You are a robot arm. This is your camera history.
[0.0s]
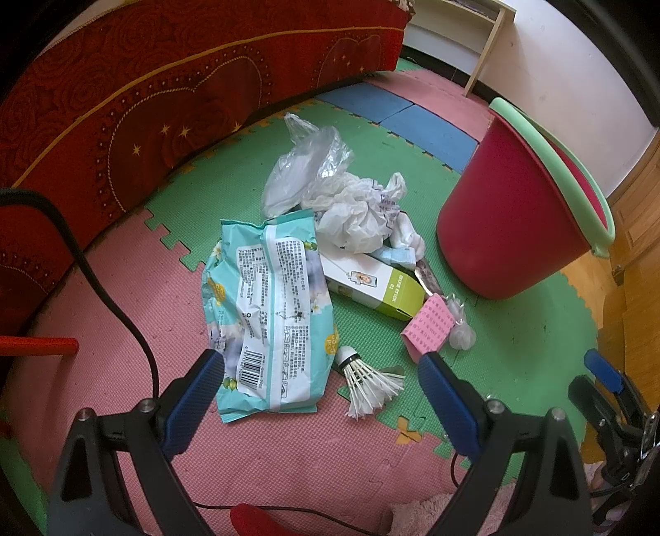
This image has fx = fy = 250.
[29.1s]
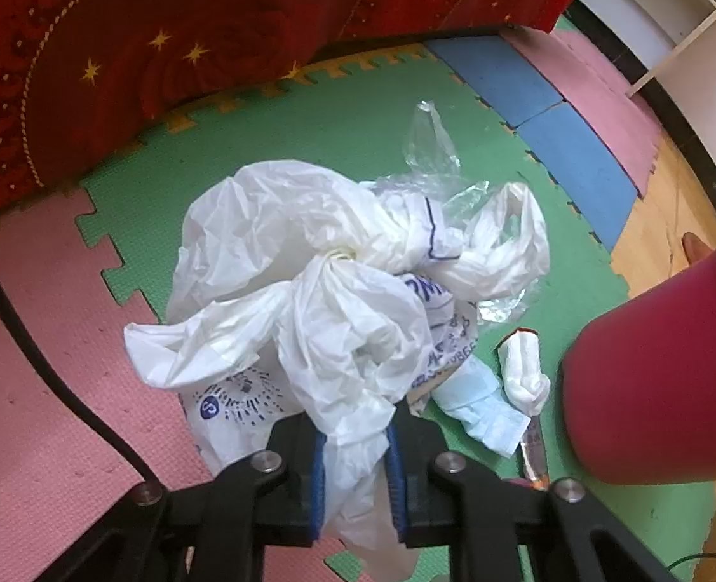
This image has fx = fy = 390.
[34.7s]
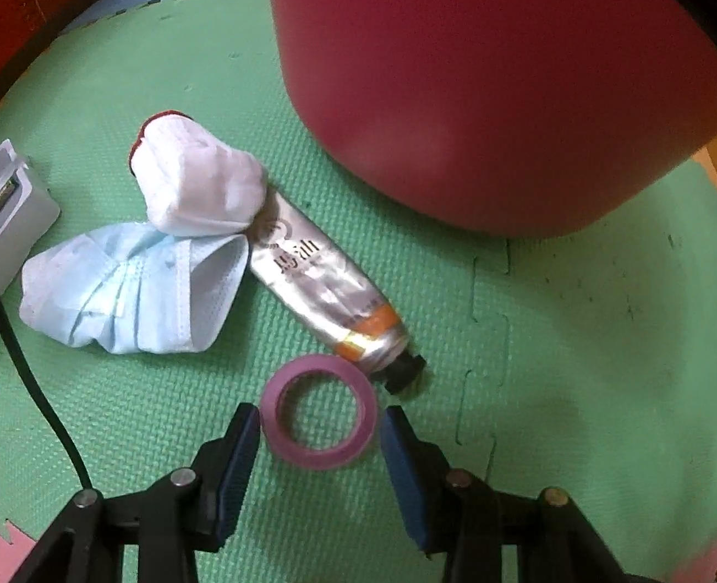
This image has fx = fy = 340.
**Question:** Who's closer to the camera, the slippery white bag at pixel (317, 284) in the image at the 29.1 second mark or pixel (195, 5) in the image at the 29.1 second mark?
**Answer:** slippery white bag at pixel (317, 284) in the image at the 29.1 second mark

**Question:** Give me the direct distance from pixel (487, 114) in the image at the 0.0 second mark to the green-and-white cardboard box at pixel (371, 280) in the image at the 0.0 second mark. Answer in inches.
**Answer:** 57.9

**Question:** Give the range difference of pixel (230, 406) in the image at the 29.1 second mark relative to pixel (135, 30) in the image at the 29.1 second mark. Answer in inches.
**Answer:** -3.9

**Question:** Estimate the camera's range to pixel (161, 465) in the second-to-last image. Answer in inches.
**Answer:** 9.1

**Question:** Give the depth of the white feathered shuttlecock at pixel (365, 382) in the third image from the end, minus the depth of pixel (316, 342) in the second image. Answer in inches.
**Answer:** 5.6

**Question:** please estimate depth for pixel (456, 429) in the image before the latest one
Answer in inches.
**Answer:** 12.8

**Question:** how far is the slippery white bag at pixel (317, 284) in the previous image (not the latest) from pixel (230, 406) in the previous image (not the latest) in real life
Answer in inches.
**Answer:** 1.7

